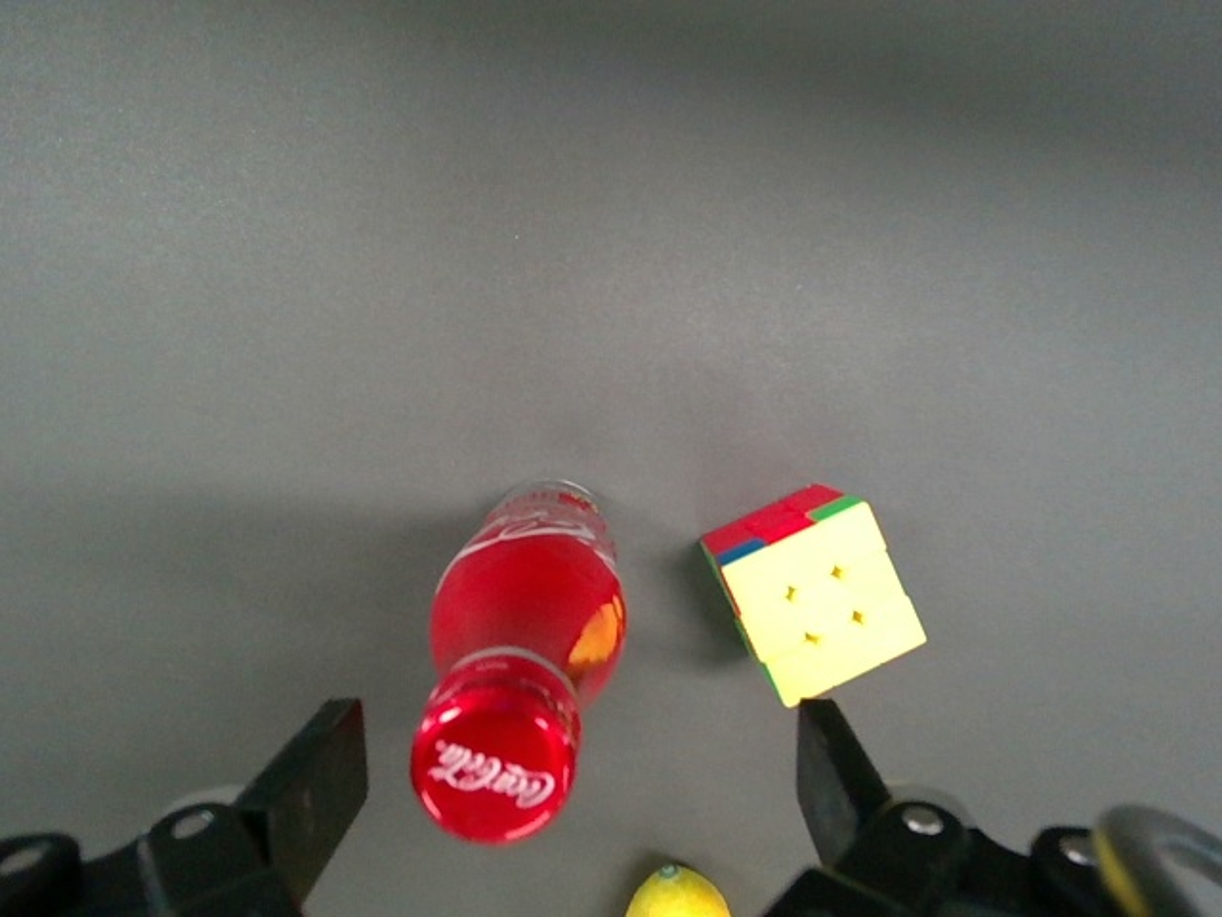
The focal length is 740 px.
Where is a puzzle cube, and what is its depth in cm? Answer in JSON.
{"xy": [814, 593], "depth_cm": 25.3}
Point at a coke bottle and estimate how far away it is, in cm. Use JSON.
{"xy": [516, 681], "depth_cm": 13.0}
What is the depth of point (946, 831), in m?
0.091
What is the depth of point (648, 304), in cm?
29.5
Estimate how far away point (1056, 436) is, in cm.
30.9
